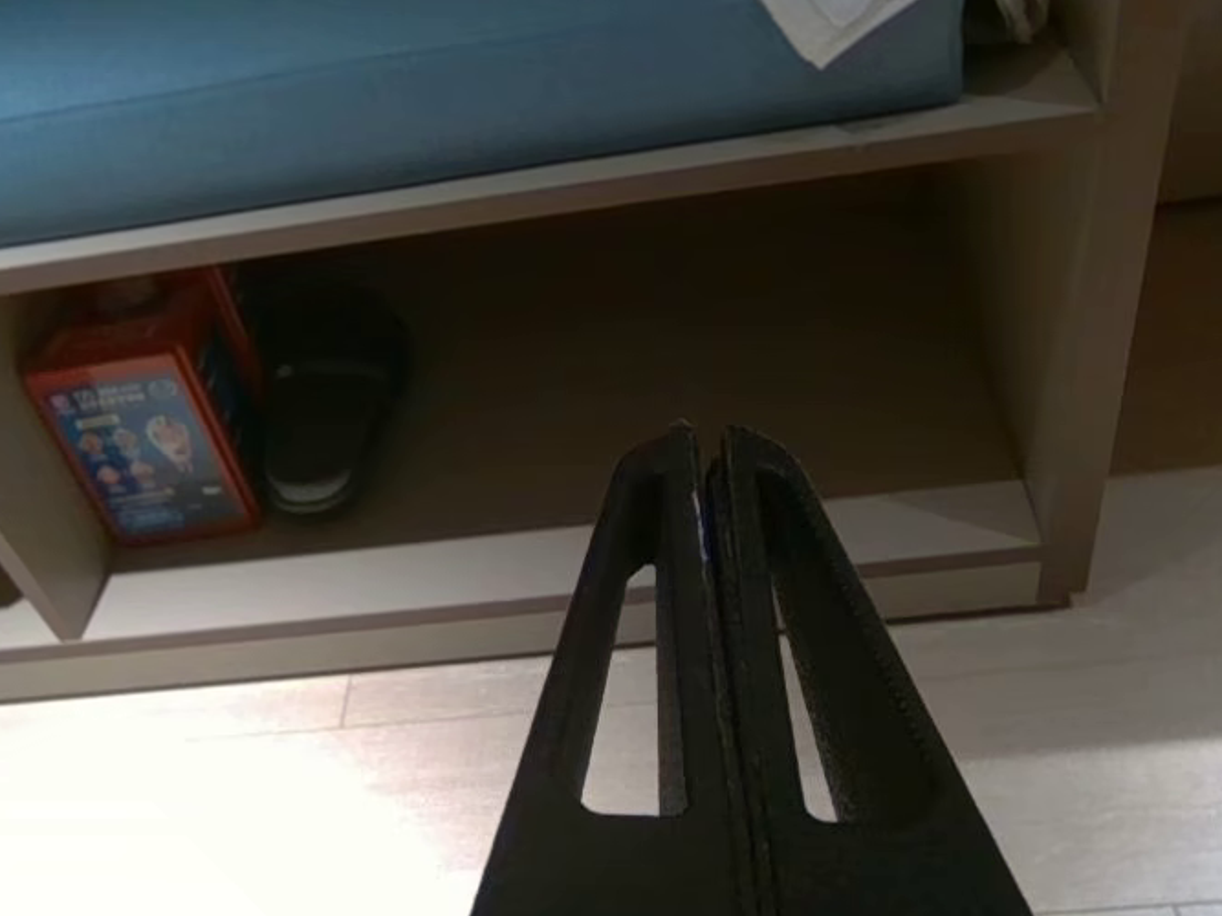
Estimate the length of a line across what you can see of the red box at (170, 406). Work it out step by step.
True size ≈ 16.9 cm
Edges: (48, 425), (257, 394)
Size in the image = √((257 − 48)² + (425 − 394)²) = 211 px
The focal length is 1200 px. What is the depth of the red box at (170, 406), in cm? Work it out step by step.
Depth = focal length × true size / size in the image = 1200 × 16.9 / 211 = 96.1 cm
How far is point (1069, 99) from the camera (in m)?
0.67
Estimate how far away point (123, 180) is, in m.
0.72
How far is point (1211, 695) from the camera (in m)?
0.86
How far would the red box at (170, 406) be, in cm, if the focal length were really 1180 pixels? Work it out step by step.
Depth = focal length × true size / size in the image = 1180 × 16.9 / 211 = 94.5 cm
